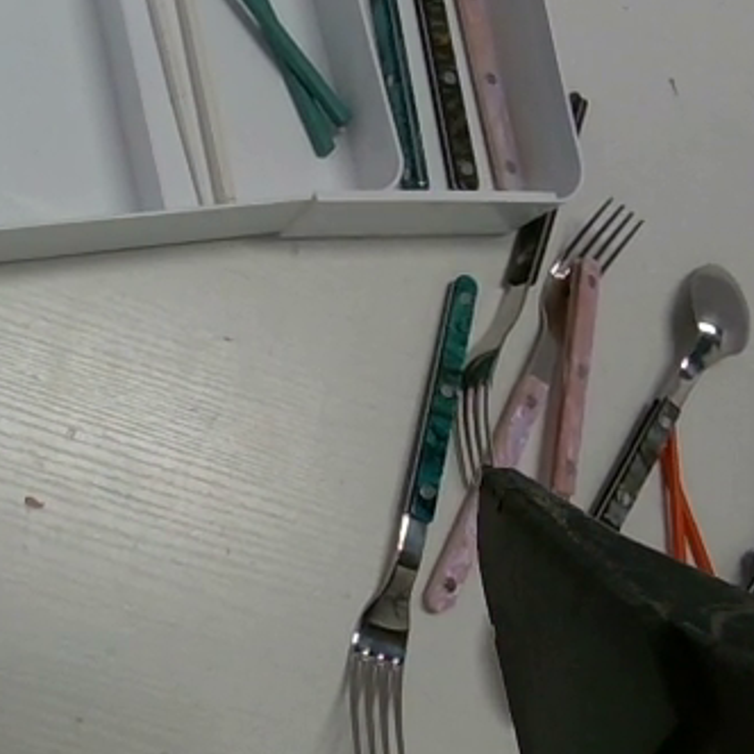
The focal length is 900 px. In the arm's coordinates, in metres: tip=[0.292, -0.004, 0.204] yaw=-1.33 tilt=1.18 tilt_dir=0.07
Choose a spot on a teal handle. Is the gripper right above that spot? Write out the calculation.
Teal handle: at (443, 389)
Where the gripper would land: (43, 557)
Offset right in the picture ≈ 0.164 m
Offset up in the picture ≈ 0.075 m
Picture right, in the arm's axes = (cos(yaw), sin(yaw)) = (cos(-1.33), sin(-1.33)) = (0.238, -0.971)
Picture up, in the arm's axes = (-sin(yaw), cos(yaw)) = (0.971, 0.238)
Move = offset right · picture right + offset up · picture up = 0.164 · (0.238, -0.971) + 0.075 · (0.971, 0.238) = (0.112, -0.141) m
Target = tip + move = (0.292, -0.004) + (0.112, -0.141) = (0.404, -0.145) m
Length of the move = √(0.112² + (-0.141)²) = 0.180 m
Lined up (within 0.02 m)? 0.180 ≥ 0.02, so no
